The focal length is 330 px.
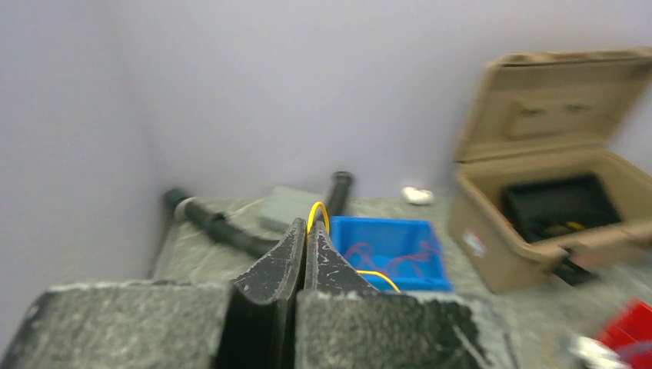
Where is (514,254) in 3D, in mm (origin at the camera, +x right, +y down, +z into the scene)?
(344, 122, 597)

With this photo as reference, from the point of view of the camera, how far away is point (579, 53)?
0.611 meters

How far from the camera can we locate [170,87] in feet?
2.210

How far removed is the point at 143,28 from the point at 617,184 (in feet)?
3.585

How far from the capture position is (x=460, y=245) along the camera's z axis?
77.5 cm

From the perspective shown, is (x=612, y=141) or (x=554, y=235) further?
(x=612, y=141)

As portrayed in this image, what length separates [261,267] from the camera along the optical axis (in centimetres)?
9.1

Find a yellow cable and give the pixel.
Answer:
(314, 209)

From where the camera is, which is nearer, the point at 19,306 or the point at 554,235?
the point at 19,306

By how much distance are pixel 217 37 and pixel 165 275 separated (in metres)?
0.489

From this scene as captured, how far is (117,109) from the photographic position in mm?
604

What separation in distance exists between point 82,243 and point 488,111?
0.771 m

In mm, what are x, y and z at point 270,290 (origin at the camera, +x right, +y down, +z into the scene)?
(-12, 23, 73)

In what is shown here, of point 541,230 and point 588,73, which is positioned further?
point 541,230

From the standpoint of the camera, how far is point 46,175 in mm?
422

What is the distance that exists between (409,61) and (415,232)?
35.5 cm

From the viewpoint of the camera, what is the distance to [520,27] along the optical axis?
0.651 meters

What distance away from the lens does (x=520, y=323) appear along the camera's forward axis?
2.118 ft
